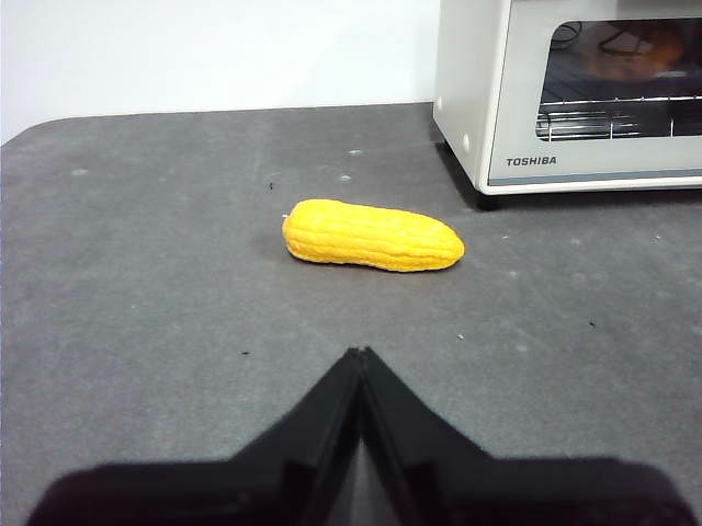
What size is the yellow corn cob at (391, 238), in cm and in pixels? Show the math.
True span ≈ 13.4 cm
Endpoints: (282, 226), (463, 246)
Span in the image = √((463 - 282)² + (246 - 226)²) = 182 px
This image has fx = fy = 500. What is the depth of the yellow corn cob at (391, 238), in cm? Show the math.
Depth = focal length × true span / span in the image = 500 × 13.4 / 182 = 36.8 cm
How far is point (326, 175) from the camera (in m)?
0.525
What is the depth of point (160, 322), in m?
0.326
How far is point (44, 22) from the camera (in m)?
0.643
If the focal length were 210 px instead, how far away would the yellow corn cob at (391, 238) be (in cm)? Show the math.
Depth = focal length × true span / span in the image = 210 × 13.4 / 182 = 15.5 cm
